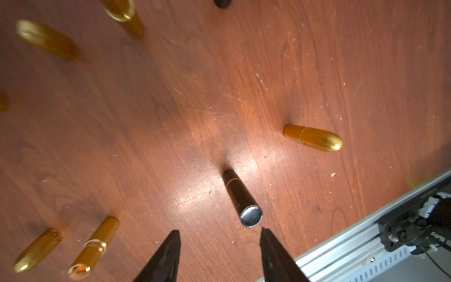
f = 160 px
<question>Project the fingertip-to-gold lipstick cap at (318, 139) vector onto the approach axis: how long is it? (Unit: meters) Leave out the unit.</question>
<answer>0.078</answer>
<question>Is the gripper to the left of the gold lipstick tube at (94, 248) in the image?</question>
<answer>no</answer>
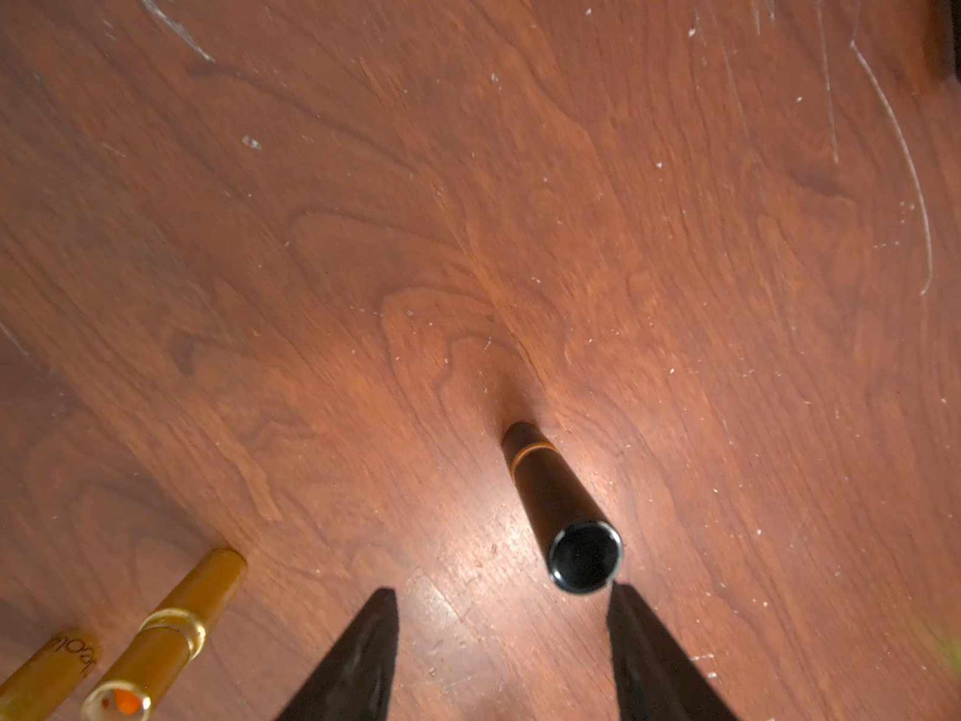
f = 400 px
<question>Project the fingertip-to-dark tube at (578, 539) vector onto the approach axis: how long is it? (Unit: meters) Leave out the unit.</question>
<answer>0.011</answer>
<question>Is the gripper to the left of the dark tube at (578, 539) in the image?</question>
<answer>yes</answer>
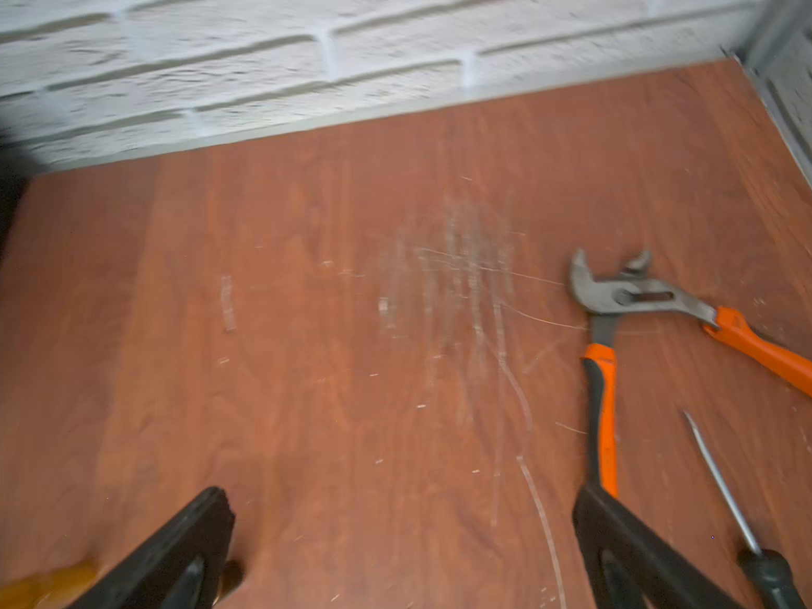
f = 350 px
<question>Project the fingertip-to-screwdriver at (764, 564) vector onto the approach axis: how long is it? (Unit: meters) Leave out the unit.</question>
<answer>0.054</answer>
<question>Is the gripper to the left of the screwdriver at (764, 564) in the image?</question>
<answer>yes</answer>
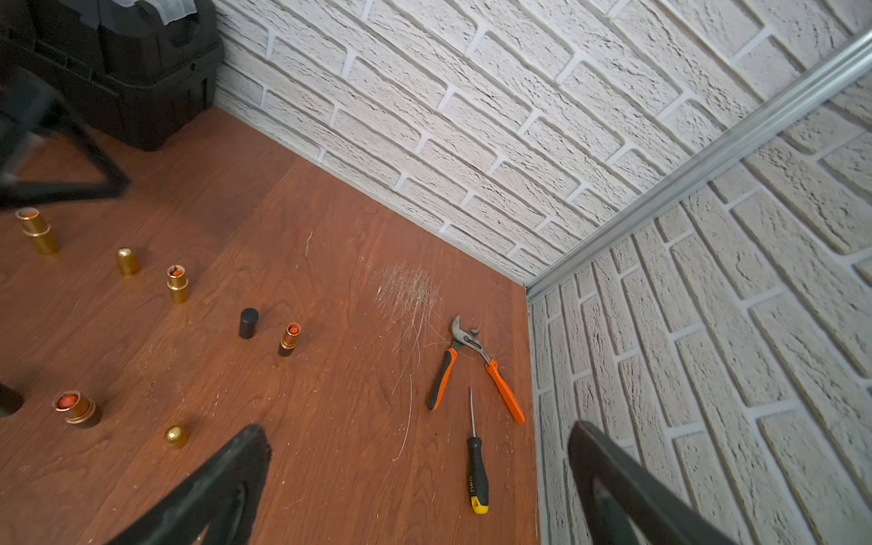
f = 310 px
<question>Project the fingertip-to-screwdriver at (479, 500) vector onto the approach axis: how long is it? (Unit: meters) Leave out the unit.</question>
<answer>0.186</answer>
<question>Is the gripper to the left of the screwdriver at (479, 500) in the image?</question>
<answer>yes</answer>
